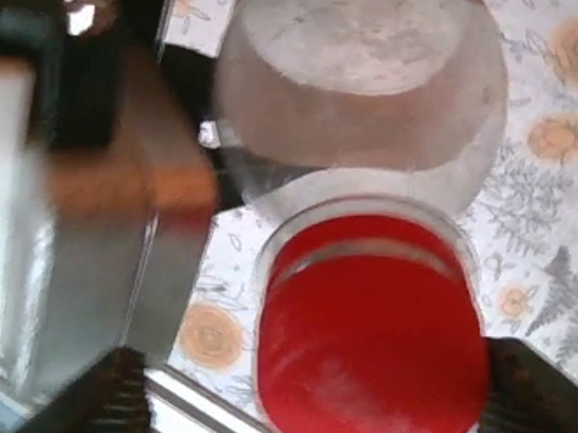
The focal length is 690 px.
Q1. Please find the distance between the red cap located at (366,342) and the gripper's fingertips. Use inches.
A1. 0.6in

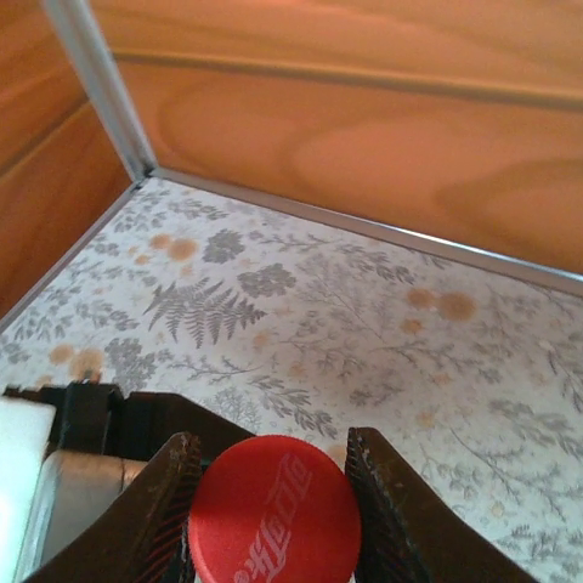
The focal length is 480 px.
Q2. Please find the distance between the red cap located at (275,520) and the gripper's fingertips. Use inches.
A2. 0.9in

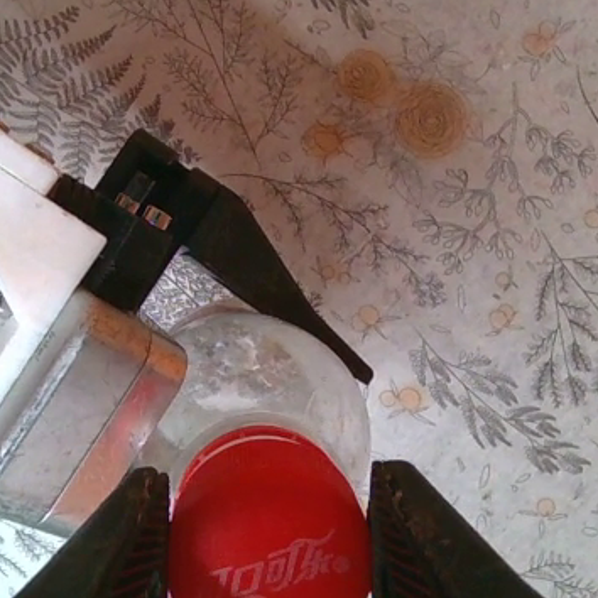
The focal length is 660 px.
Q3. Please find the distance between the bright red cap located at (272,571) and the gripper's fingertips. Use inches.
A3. 0.4in

